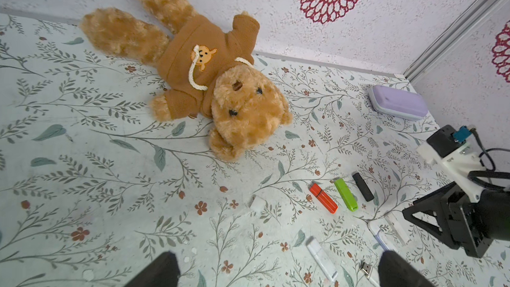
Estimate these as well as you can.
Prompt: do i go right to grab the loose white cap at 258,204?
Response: no

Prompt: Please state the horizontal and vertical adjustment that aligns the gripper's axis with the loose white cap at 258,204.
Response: 3.9 cm left; 13.9 cm down

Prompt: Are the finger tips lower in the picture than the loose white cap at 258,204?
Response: yes

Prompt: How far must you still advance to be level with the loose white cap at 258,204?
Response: roughly 18.8 cm

